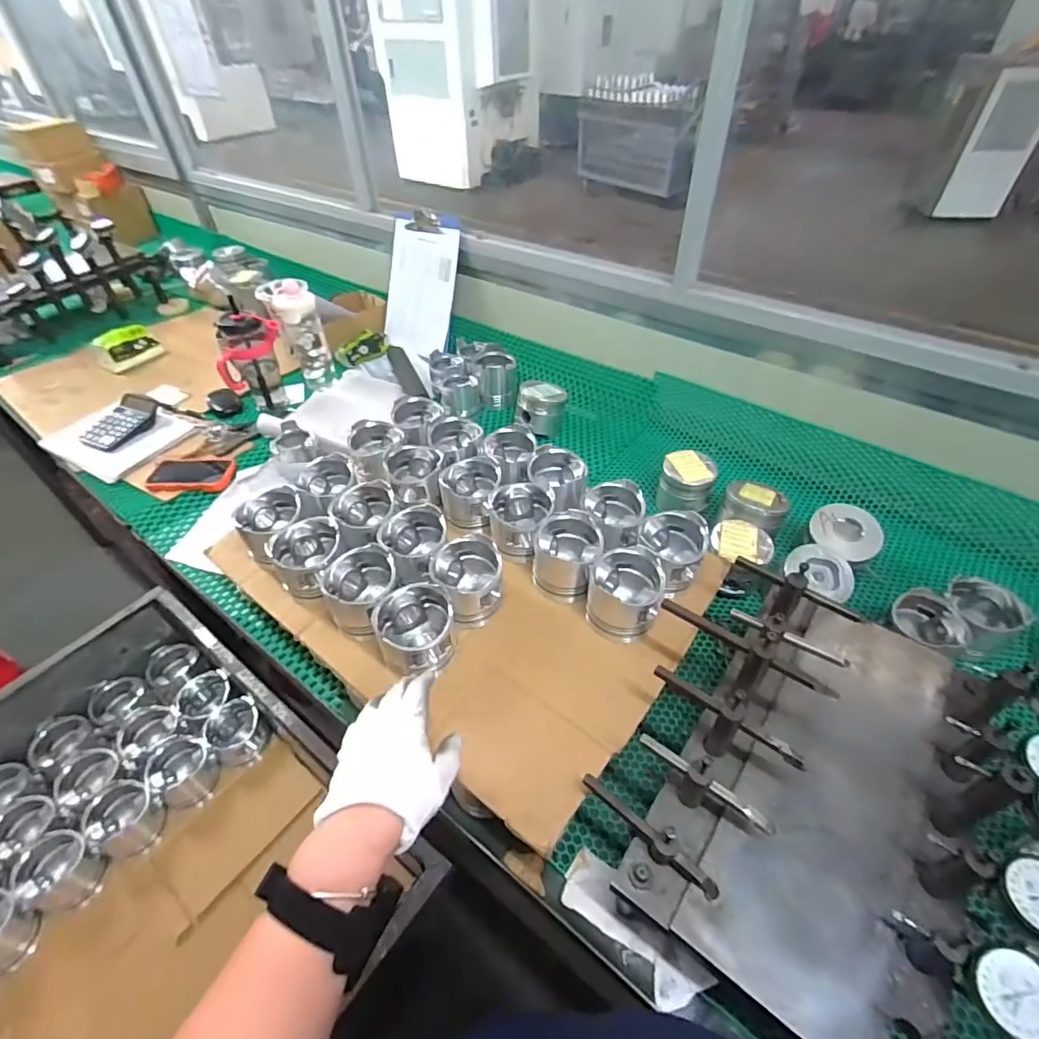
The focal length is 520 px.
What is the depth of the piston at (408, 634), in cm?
63.9
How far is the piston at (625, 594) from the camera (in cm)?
66.9
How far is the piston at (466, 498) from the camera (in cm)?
80.8
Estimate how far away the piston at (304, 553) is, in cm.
72.0
